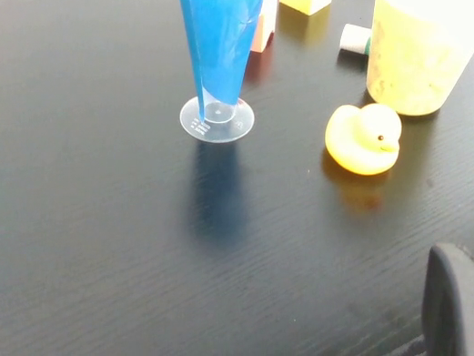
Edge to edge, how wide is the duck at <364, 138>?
4.9 centimetres
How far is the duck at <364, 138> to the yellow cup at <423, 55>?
7.8 centimetres
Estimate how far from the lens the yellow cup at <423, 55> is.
38.0 centimetres
